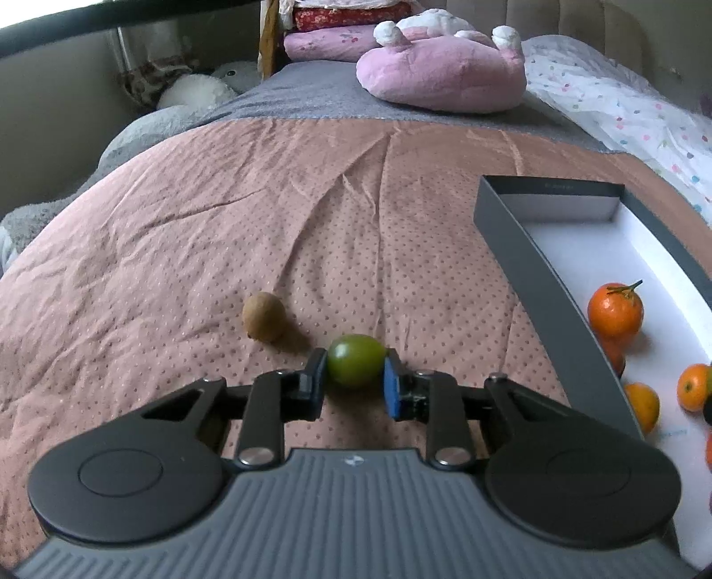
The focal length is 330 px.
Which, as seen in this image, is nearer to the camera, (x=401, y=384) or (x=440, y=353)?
(x=401, y=384)

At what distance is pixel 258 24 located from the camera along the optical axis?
1.198 meters

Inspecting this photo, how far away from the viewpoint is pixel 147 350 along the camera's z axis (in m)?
0.168

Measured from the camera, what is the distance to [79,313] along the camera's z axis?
17.8 centimetres

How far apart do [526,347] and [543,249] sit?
10.0 centimetres

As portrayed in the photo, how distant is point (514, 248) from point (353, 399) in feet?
0.440

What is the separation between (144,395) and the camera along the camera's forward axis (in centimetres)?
14.8

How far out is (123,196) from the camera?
11.04 inches

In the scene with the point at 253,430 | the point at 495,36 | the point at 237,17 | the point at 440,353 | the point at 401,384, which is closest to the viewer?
the point at 253,430

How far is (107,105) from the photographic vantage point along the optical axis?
0.951m

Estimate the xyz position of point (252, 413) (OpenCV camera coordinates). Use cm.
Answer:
(-2.6, 3.4, 7.6)

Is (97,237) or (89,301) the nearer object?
(89,301)

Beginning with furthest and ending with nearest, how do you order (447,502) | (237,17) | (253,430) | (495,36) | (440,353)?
(237,17), (495,36), (440,353), (253,430), (447,502)

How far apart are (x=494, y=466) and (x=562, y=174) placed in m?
0.372

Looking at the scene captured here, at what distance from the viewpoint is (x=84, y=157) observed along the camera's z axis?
2.938 ft

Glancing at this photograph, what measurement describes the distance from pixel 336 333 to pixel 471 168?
0.771 feet

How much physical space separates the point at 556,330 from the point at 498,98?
459mm

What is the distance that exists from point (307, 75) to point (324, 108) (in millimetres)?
356

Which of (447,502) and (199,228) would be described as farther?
(199,228)

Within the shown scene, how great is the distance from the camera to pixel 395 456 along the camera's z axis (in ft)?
0.203

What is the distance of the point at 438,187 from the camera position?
0.955 feet

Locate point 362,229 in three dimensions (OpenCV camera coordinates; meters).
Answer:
(0.005, -0.037, 0.248)

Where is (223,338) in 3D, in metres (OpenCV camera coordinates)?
(-0.077, 0.034, 0.180)
